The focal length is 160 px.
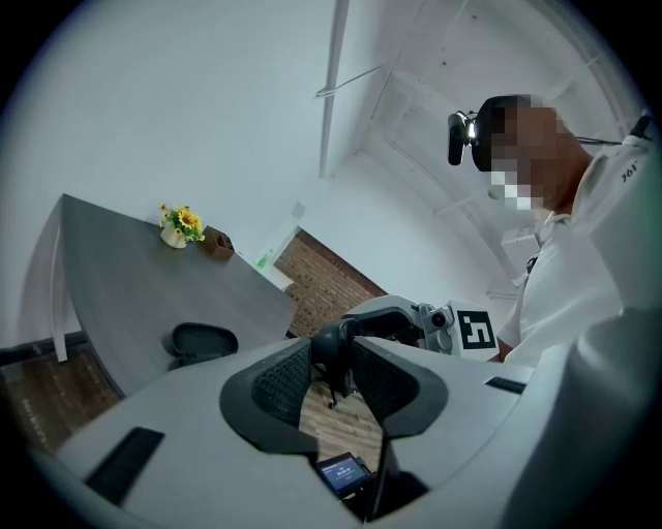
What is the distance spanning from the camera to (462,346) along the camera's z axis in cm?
13.6

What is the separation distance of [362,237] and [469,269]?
83.53 inches

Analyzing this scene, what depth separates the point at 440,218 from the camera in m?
2.211

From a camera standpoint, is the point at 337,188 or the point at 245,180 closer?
the point at 245,180

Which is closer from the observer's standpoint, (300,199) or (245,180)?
(245,180)

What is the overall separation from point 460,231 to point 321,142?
252.8 cm

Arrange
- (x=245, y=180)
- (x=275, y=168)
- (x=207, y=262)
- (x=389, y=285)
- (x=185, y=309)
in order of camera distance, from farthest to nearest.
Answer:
(x=389, y=285), (x=275, y=168), (x=245, y=180), (x=207, y=262), (x=185, y=309)

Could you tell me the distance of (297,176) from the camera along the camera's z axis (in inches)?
55.30

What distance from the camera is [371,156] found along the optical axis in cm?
207.8

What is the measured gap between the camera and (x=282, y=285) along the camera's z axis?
150.5cm

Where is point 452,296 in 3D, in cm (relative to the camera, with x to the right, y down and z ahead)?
(212.1, 54.7, 222.4)

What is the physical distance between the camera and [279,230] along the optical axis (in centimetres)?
194.4

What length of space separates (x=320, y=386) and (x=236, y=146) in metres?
2.188

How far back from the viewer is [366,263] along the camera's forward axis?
211.4cm

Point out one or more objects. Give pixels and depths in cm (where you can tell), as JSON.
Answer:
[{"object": "brown box", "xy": [217, 243]}, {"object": "case", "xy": [204, 340], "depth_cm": 26.9}]

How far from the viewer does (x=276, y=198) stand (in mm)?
1392

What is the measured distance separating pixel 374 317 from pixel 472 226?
2886 millimetres

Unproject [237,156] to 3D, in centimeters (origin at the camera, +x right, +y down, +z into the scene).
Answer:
(-48.5, -58.0, 67.8)
